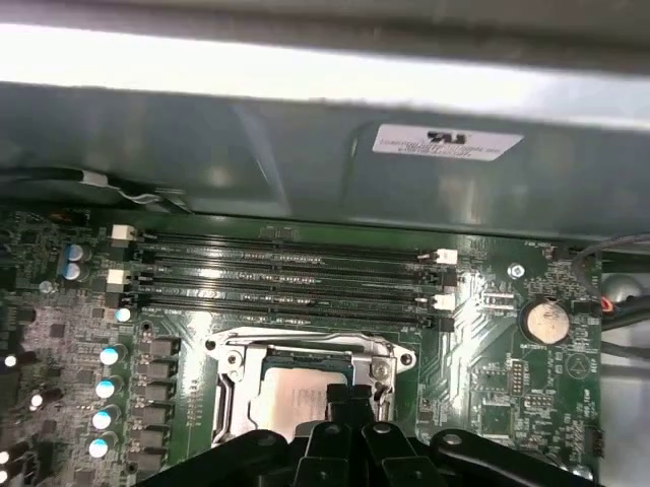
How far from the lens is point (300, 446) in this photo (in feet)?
0.364

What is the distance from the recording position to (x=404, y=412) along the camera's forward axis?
0.628ft

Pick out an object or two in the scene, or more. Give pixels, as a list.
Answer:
- case wall (304,70)

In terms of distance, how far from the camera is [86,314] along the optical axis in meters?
0.193

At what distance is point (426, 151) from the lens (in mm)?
97

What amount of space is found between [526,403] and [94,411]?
20.6cm

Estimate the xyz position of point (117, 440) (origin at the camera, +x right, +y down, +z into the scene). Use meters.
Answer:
(-0.097, 0.091, 0.188)

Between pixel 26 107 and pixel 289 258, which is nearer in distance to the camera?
pixel 26 107

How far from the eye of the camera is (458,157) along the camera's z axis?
0.098 m

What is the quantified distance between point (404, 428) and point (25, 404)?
7.09 inches

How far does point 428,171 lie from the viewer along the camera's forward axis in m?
0.112

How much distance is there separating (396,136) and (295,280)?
4.63 inches

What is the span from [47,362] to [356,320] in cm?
15.0

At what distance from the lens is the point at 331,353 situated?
18.9 cm

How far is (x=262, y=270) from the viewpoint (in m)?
0.195

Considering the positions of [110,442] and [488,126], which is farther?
[110,442]

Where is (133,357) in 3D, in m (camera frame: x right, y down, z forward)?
(-0.090, 0.053, 0.192)

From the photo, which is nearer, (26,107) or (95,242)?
(26,107)
